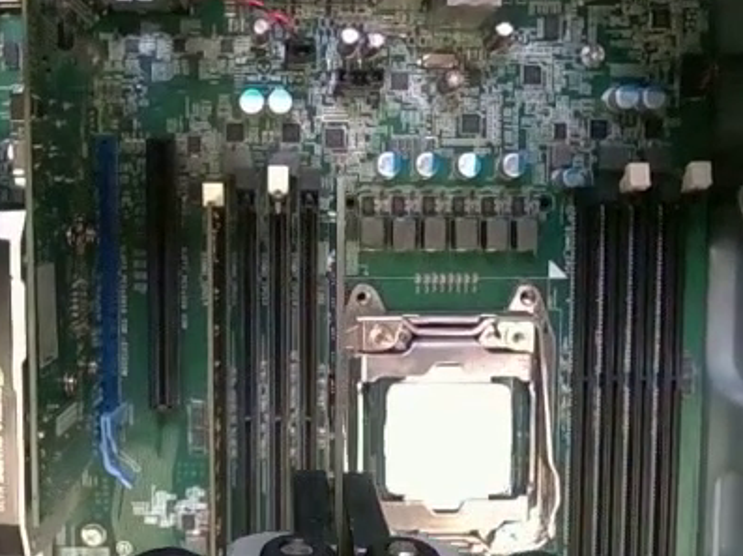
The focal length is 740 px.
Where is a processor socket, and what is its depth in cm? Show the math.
Position in the image: (451, 429)
Opposite edges: (355, 422), (555, 416)
Size in the image = sqrt((555 - 355)**2 + (422 - 416)**2) = 200 px
Real size ~ 6.8 cm
Depth = focal length * real size / size in the image = 740 * 6.8 / 200 = 25.2 cm
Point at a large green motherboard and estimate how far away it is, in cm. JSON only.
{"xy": [438, 156], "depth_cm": 24.8}
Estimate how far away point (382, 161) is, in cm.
24.0
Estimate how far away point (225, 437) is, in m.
0.249
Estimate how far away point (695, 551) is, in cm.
25.4
